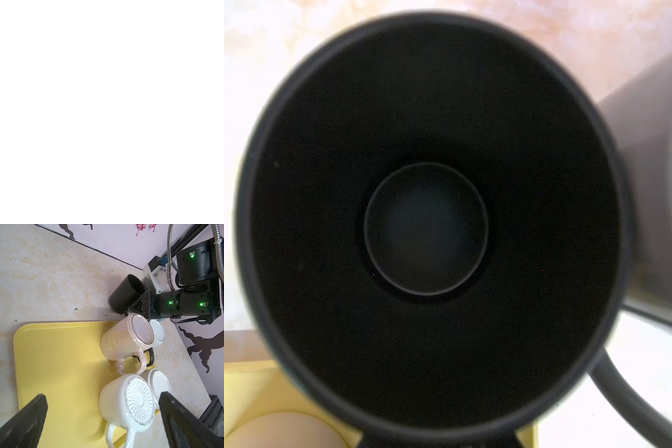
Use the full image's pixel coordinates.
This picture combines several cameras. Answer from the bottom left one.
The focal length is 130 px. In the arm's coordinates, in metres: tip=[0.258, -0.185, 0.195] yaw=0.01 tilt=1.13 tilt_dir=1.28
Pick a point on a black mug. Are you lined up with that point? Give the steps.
Black mug: pixel (125, 296)
Going straight down, the gripper lands at: (47, 412)
Offset right in the image ≈ 0.152 m
Offset up in the image ≈ 0.283 m
Image right, in the arm's axes = (cos(yaw), sin(yaw)) = (cos(0.01), sin(0.01)) = (1.000, 0.010)
Image up, in the arm's axes = (-sin(yaw), cos(yaw)) = (-0.010, 1.000)
Move = offset right × image right + offset up × image up = 0.152 × (1.000, 0.010) + 0.283 × (-0.010, 1.000) = (0.149, 0.285) m
Goal = tip + move = (0.258, -0.185) + (0.149, 0.285) = (0.407, 0.100) m
Length of the move = √(0.149² + 0.285²) = 0.322 m
Lined up (within 0.02 m)? 0.322 ≥ 0.02, so no
